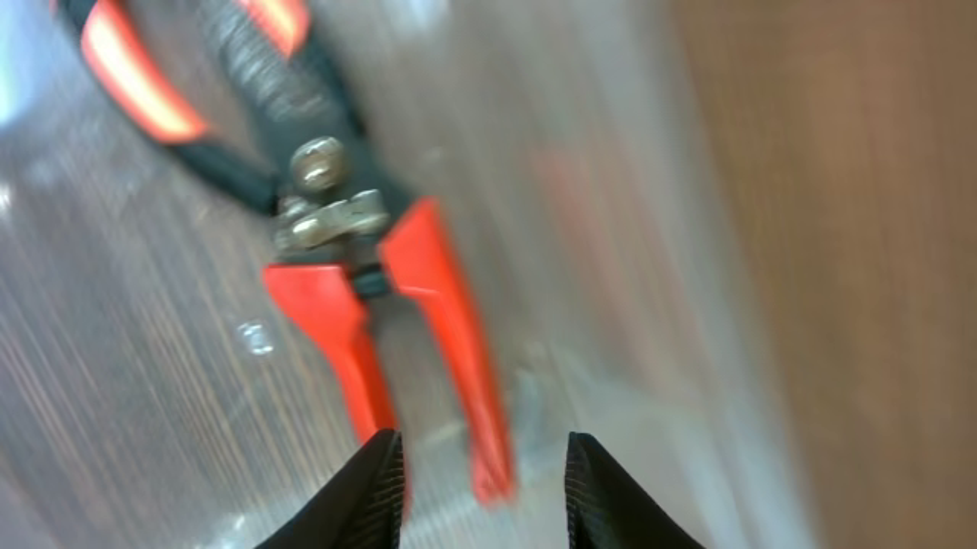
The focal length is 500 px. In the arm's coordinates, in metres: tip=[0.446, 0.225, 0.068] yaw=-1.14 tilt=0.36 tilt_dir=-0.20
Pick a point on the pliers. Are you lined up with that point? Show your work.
Pliers: at (361, 235)
Spot straight below the gripper: (441, 357)
Gap right in the image ~ -0.023 m
Gap up in the image ~ 0.038 m
Image right, in the arm's axes = (cos(yaw), sin(yaw)) = (cos(-1.14), sin(-1.14)) = (0.418, -0.909)
Image up, in the arm's axes = (-sin(yaw), cos(yaw)) = (0.909, 0.418)
Move = gap right * image right + gap up * image up = -0.023 * (0.418, -0.909) + 0.038 * (0.909, 0.418) = (0.025, 0.037) m
Target = tip + move = (0.446, 0.225) + (0.025, 0.037) = (0.471, 0.262) m
Length of the move = sqrt(0.025**2 + 0.037**2) = 0.045 m
Lined up (within 0.02 m)? 0.045 >= 0.02, so no
